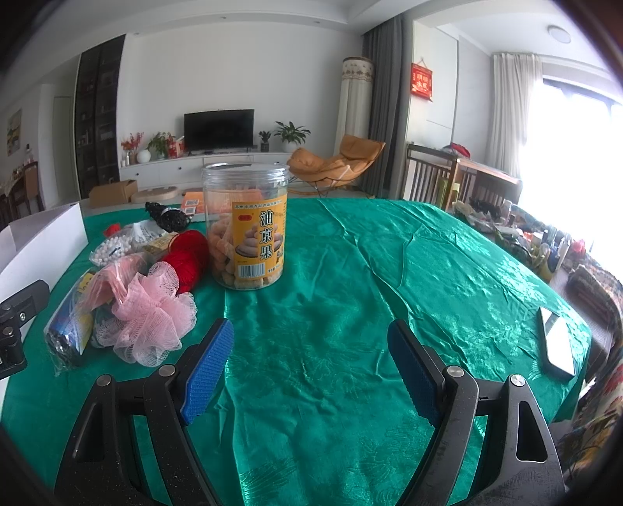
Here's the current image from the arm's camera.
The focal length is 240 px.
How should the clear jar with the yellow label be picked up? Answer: Grip it firmly around its sides and keep it upright, without squeezing hard enough to dent it.
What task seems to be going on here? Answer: The gripper seems about to pick up or sort the items gathered on the green-covered table, though the exact goal isn't clear.
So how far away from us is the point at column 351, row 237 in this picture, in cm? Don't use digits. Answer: forty-eight centimetres
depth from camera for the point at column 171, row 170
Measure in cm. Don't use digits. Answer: two hundred fifty-nine centimetres
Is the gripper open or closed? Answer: Open, with nothing between the jaws
